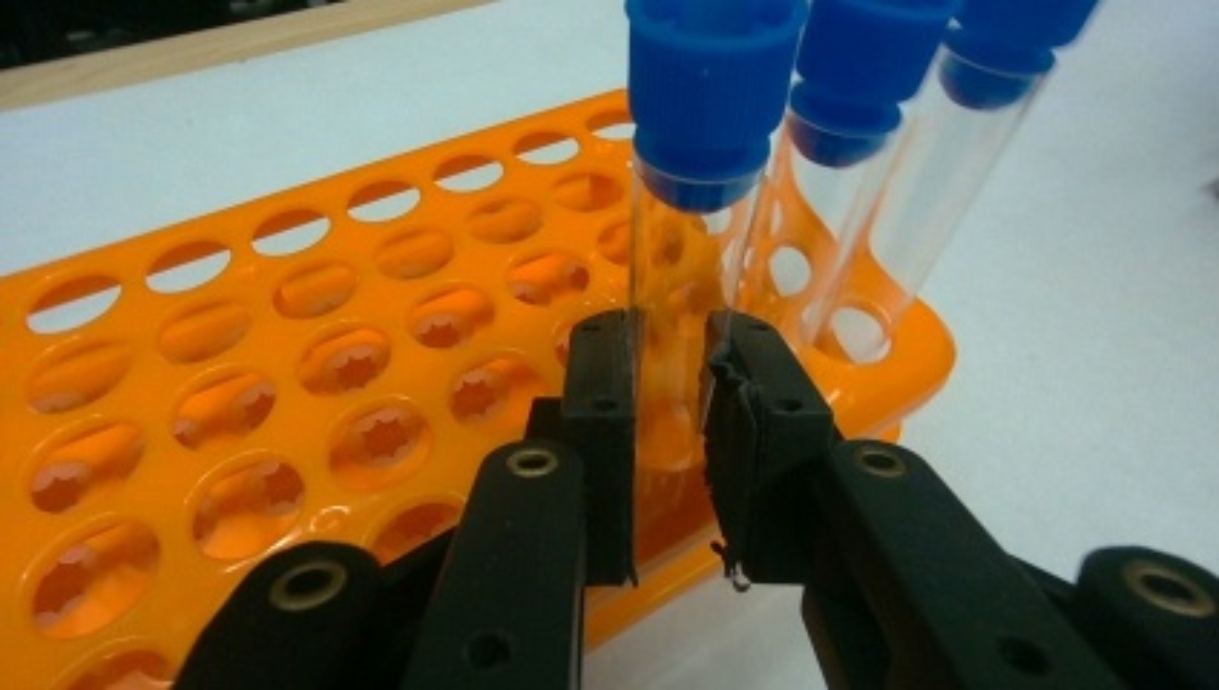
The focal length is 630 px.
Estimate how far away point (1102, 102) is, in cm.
27.8
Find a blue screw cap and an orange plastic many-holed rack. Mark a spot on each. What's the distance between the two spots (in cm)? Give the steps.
Blue screw cap: at (714, 47), depth ≈ 4.8 cm
Orange plastic many-holed rack: at (277, 363), depth ≈ 12.2 cm
Gap across the image ≈ 7.8 cm
Depth gap = 12.2 − 4.8 = 7.4 cm
Straight-line distance = √(gap across the image² + depth gap²) = √(7.8² + 7.4²) = 10.8 cm
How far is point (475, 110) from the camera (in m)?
0.27
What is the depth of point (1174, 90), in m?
0.28
